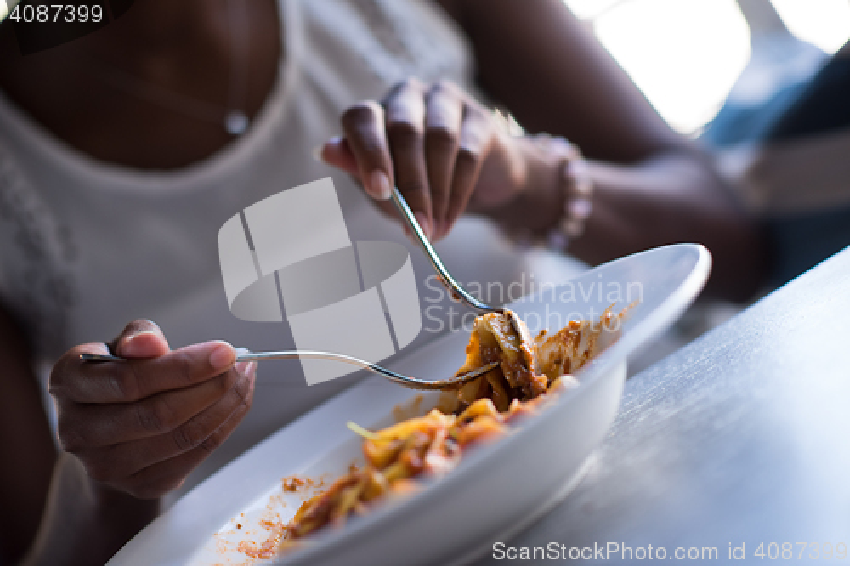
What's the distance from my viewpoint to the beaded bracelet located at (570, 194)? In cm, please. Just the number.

45.7

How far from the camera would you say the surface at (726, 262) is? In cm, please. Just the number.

54.2

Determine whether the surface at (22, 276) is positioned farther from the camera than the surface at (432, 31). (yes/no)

No

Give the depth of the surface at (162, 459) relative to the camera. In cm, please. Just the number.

26.8

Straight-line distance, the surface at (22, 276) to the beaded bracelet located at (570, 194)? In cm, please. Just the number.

33.3

